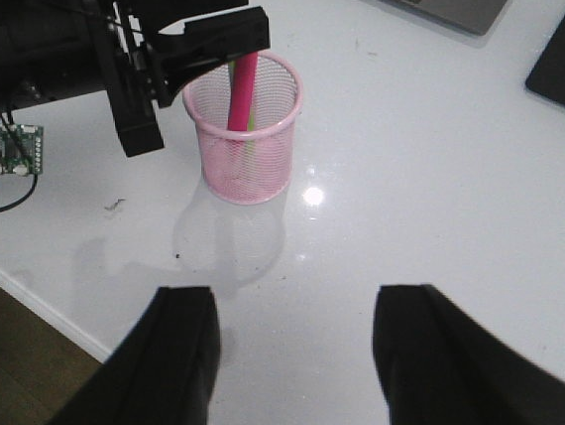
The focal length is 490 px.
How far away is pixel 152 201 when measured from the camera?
425 millimetres

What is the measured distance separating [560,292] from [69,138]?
0.443 m

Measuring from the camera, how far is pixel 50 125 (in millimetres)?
464

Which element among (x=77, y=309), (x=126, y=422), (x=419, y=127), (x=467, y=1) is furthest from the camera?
(x=467, y=1)

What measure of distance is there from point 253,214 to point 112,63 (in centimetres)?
20.5

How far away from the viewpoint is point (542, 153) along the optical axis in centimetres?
46.4

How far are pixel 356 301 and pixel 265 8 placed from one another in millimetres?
363

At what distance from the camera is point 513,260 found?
0.406 m

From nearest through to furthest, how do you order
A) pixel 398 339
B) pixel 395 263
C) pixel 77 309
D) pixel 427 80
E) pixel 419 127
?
pixel 398 339 → pixel 77 309 → pixel 395 263 → pixel 419 127 → pixel 427 80

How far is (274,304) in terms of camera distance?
1.249 feet

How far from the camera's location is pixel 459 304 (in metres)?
0.385

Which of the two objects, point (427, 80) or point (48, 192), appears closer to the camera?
point (48, 192)

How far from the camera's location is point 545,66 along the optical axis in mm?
522

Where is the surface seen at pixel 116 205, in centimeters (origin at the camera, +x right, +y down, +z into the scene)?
(-14.3, -0.7, 42.1)

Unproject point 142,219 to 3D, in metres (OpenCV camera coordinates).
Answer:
(-0.119, 0.006, 0.415)

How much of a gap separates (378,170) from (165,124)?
208 mm

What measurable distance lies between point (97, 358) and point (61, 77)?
8.07 inches

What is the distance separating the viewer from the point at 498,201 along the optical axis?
1.428ft

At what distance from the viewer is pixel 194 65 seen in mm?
264

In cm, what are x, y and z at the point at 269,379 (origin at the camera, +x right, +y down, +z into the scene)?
(-0.9, 11.8, 35.2)

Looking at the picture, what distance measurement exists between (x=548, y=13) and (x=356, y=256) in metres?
0.409

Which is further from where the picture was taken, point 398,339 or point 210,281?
point 210,281

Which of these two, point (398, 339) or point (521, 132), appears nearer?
point (398, 339)
